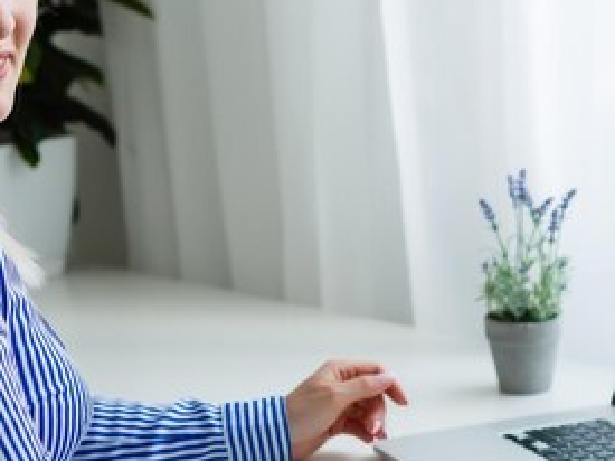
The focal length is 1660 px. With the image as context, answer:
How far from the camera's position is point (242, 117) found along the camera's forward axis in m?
2.32

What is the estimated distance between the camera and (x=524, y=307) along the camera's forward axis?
1.68 meters

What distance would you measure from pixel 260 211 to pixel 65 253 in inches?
14.3

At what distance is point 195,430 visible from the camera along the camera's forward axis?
1.49 m

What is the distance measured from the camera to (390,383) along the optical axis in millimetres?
1535

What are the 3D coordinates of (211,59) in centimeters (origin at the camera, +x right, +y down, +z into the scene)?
(-13, -24, 233)

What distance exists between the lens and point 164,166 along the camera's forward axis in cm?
251

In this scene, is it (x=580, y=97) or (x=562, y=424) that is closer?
(x=562, y=424)

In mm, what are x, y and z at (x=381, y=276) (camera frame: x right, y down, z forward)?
(95, 59, 2149)

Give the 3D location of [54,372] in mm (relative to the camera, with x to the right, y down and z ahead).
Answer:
(-201, 113, 1339)

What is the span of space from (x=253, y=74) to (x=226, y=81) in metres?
0.05

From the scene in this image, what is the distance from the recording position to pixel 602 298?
1866 mm

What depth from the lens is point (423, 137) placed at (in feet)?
6.67

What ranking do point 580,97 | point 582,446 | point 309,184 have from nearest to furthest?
point 582,446
point 580,97
point 309,184

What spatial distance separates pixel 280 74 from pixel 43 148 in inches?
16.1

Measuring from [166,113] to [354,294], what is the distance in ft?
1.44

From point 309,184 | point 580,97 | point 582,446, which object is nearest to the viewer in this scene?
point 582,446

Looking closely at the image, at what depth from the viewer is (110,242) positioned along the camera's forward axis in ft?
8.89

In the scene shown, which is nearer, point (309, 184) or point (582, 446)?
point (582, 446)

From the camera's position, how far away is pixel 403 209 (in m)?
2.05

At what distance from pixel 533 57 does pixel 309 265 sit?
517mm

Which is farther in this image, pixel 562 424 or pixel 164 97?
pixel 164 97

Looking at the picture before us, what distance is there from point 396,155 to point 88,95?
752mm
